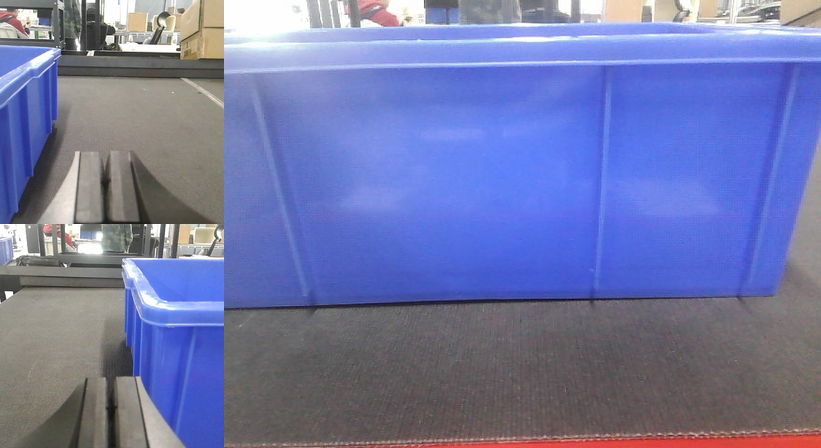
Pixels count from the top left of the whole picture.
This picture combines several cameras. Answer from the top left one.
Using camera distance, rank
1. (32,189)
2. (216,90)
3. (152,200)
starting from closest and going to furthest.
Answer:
(152,200), (32,189), (216,90)

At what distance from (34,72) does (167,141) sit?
310mm

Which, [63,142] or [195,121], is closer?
[63,142]

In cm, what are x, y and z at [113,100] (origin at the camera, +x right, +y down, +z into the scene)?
(0.5, -3.5, 70.9)

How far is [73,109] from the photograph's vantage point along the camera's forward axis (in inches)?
24.92

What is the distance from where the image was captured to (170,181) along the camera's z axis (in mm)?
367

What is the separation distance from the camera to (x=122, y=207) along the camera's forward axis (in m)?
0.078

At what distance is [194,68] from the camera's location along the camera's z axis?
1.013 m

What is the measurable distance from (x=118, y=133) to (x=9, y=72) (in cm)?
30.1

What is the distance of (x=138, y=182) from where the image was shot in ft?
0.290

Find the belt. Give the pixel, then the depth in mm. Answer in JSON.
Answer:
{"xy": [148, 116], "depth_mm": 600}

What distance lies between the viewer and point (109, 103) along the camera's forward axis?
685 millimetres

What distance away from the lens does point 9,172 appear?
0.825 ft

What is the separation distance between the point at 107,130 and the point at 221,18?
0.737m

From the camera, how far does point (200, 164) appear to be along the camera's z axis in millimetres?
415

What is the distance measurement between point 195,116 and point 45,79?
407 mm

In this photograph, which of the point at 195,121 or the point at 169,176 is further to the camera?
the point at 195,121

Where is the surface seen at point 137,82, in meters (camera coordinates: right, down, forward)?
(0.099, -0.116, 0.916)
